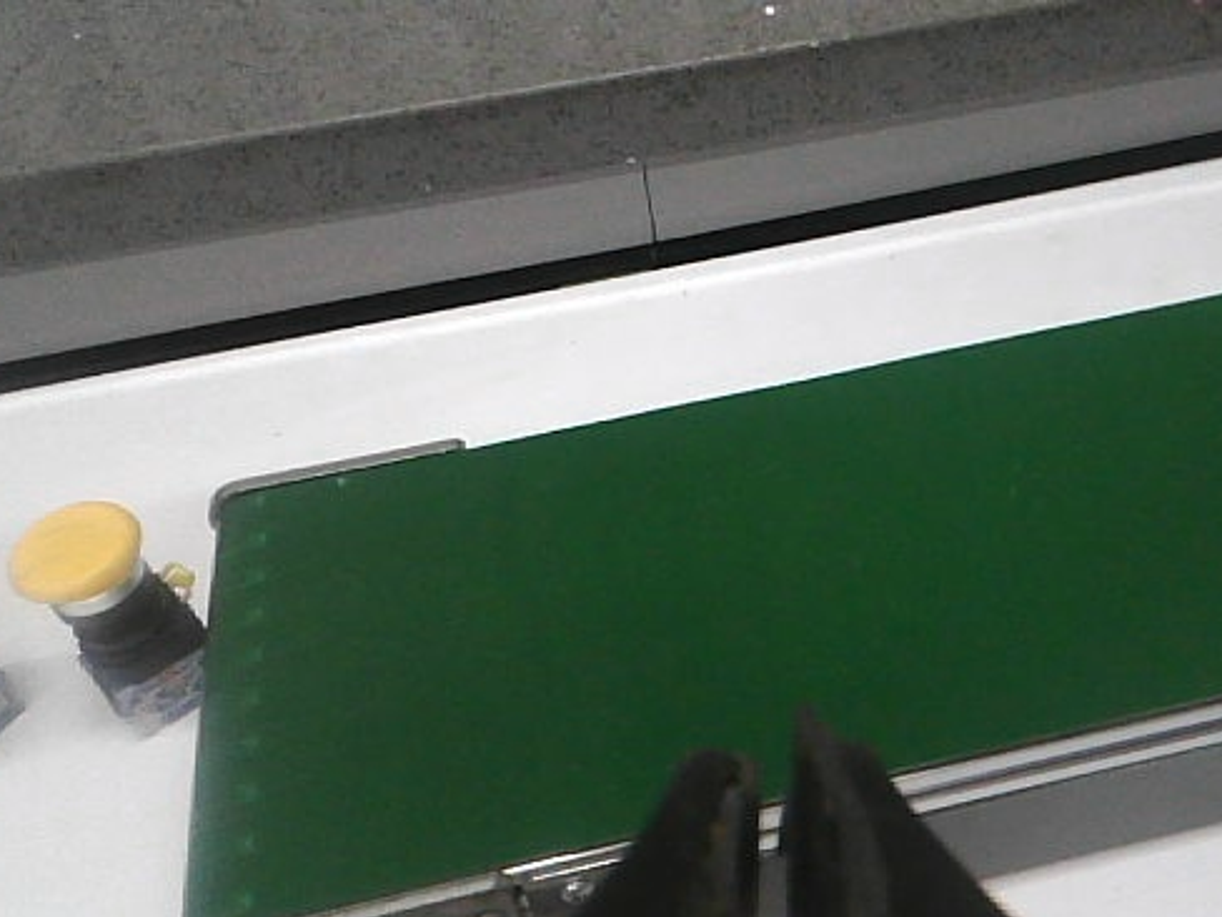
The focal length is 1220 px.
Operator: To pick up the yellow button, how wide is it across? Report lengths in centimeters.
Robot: 3.6
